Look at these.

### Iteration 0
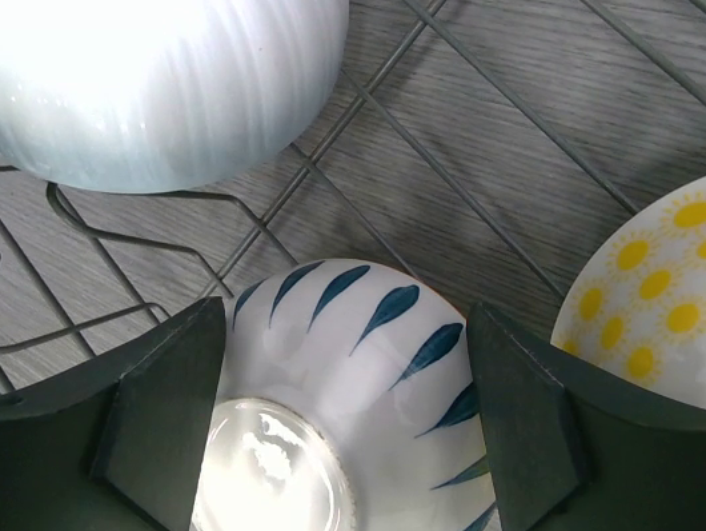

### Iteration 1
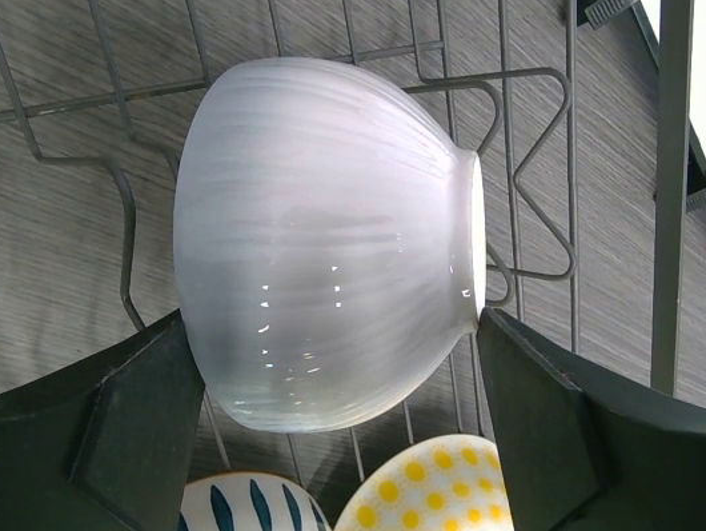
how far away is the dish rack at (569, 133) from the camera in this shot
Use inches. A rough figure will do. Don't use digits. twelve inches
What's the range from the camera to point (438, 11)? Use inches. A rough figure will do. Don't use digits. ten inches
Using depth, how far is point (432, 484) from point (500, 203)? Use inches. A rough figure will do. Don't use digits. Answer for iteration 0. four inches
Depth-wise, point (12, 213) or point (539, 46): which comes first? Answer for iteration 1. point (12, 213)
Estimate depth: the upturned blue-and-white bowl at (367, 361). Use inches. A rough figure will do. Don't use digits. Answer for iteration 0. five inches
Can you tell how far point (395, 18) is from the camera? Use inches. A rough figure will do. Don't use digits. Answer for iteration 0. seven inches
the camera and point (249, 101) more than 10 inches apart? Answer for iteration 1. no
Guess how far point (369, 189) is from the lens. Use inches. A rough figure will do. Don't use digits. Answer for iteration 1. five inches
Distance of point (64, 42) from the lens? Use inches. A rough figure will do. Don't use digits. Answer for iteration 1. seven inches
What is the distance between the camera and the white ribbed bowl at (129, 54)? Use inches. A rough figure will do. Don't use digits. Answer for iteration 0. four inches
